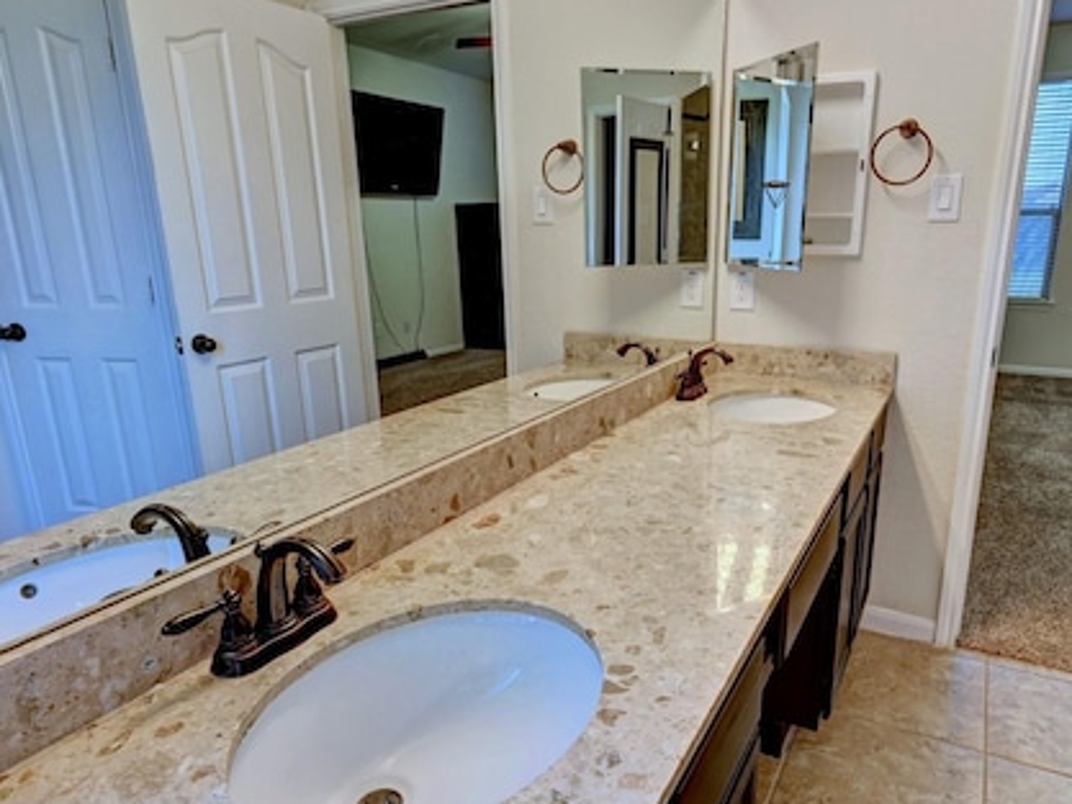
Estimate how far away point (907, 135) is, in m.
2.12
